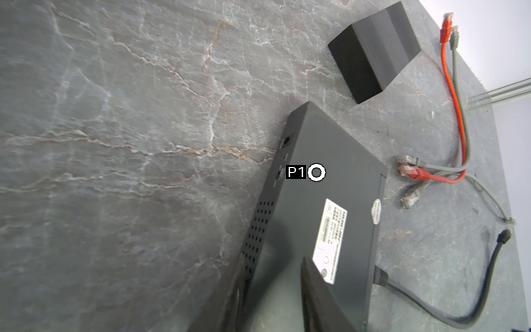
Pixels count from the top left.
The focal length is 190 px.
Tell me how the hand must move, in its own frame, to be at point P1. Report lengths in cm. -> You'd move 3.3 cm right, 2.7 cm up and 4.7 cm forward.
